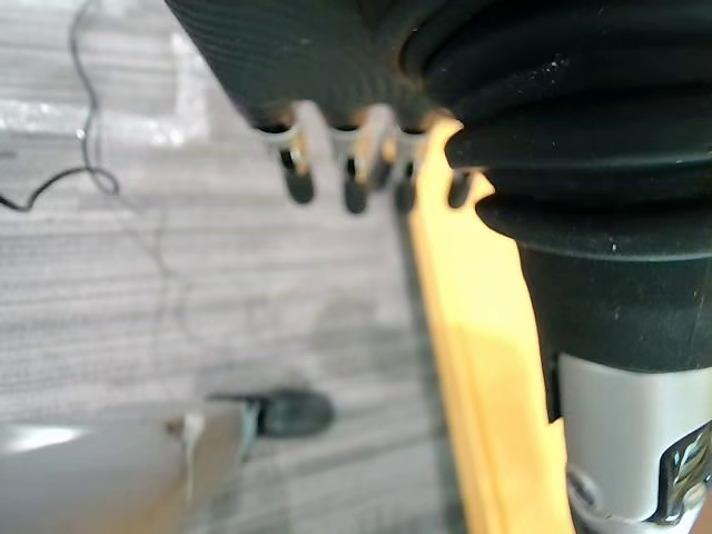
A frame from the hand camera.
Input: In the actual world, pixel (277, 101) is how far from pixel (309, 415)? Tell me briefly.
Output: The distance of pixel (277, 101) from pixel (309, 415) is about 19.2 in.
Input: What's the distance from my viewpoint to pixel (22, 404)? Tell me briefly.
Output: Seen from the camera, pixel (22, 404) lies at a depth of 16.5 in.
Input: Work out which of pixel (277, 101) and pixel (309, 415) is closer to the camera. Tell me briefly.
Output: Of pixel (277, 101) and pixel (309, 415), nearest the camera position is pixel (277, 101).
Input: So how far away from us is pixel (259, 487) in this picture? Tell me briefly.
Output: In camera coordinates, pixel (259, 487) has a depth of 18.4 in.
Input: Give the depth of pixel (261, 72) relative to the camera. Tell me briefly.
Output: The distance from the camera to pixel (261, 72) is 3.2 in.
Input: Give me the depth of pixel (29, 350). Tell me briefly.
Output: Pixel (29, 350) has a depth from the camera of 17.3 in.
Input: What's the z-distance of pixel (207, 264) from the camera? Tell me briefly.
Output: The camera sees pixel (207, 264) at a depth of 21.3 in.
